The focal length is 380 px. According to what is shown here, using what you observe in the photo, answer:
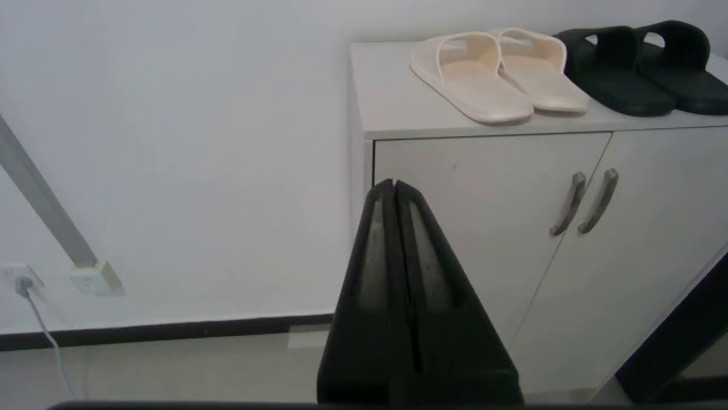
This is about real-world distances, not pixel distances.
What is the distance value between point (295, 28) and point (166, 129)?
0.302 meters

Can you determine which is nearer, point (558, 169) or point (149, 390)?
point (558, 169)

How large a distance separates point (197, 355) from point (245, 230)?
45.2 centimetres

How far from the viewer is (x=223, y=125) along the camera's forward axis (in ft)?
2.275

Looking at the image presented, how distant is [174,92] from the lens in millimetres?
648

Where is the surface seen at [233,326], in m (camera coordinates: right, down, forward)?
(-0.370, 0.343, 1.054)

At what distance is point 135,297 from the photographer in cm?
95.2

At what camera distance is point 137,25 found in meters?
0.582

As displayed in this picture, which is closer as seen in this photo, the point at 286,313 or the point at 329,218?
the point at 329,218

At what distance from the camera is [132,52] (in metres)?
0.603

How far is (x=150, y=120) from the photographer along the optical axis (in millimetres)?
672

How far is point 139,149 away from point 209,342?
24.28 inches

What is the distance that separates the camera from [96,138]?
681mm

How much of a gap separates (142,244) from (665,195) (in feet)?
3.193

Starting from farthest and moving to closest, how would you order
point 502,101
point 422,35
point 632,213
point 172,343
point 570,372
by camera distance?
point 172,343 → point 570,372 → point 422,35 → point 632,213 → point 502,101

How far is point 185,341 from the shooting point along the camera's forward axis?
1.063 metres

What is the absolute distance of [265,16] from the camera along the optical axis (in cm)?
59.6

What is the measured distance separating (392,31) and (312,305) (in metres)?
0.735

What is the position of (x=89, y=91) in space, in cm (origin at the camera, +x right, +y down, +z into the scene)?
(-46.6, -19.2, 63.1)

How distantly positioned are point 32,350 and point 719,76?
5.255 feet

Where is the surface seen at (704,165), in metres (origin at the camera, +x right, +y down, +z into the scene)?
(0.427, -0.049, 0.469)

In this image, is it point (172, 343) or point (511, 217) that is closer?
point (511, 217)

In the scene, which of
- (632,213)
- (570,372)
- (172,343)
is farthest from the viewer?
(172,343)
